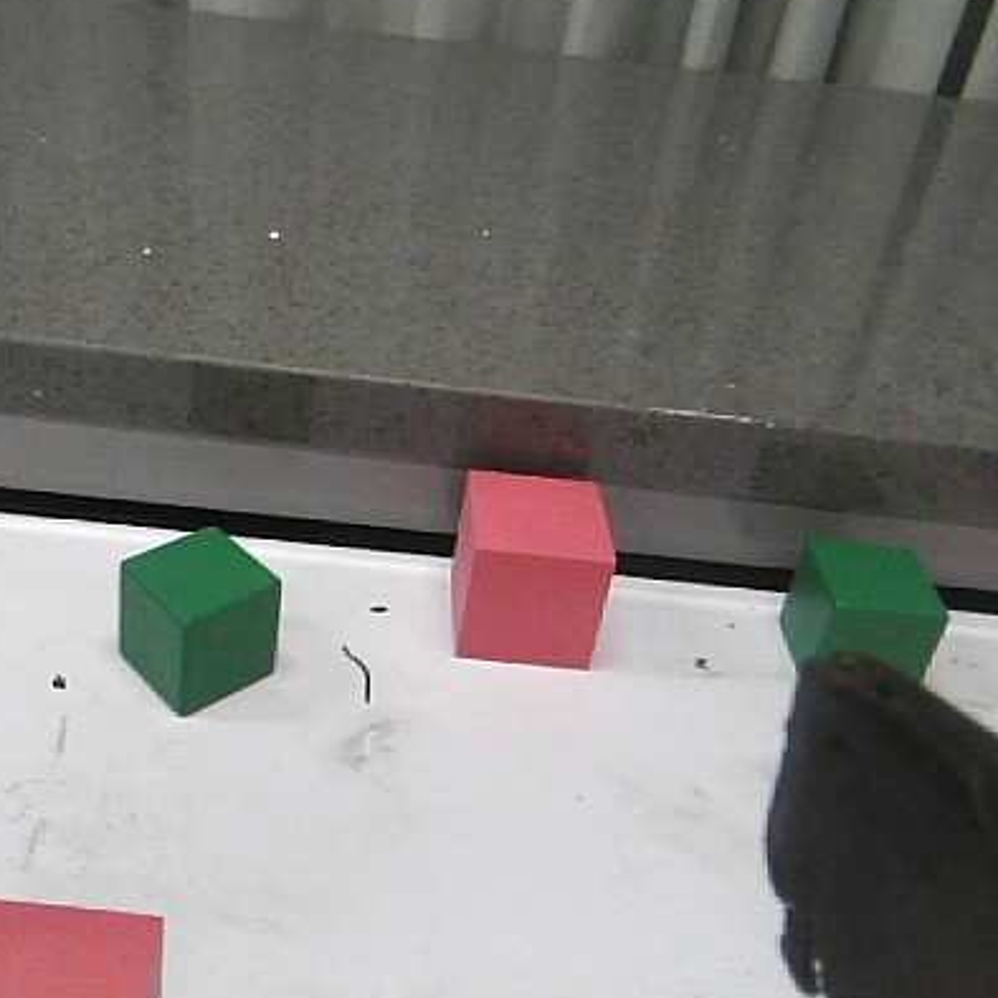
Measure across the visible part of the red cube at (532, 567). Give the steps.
Physical size ≈ 8.2 cm
Edges: (523, 663), (542, 476)
Apparent size = √((542 − 523)² + (663 − 476)²) = 188 px
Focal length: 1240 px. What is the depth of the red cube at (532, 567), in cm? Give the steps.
Distance = focal length × physical size / apparent size = 1240 × 8.2 / 188 = 54.1 cm
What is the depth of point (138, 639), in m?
0.502
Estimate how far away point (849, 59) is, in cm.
112.3
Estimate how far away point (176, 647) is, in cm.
47.9
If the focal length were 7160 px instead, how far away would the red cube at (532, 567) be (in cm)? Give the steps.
Distance = focal length × physical size / apparent size = 7160 × 8.2 / 188 = 312.3 cm
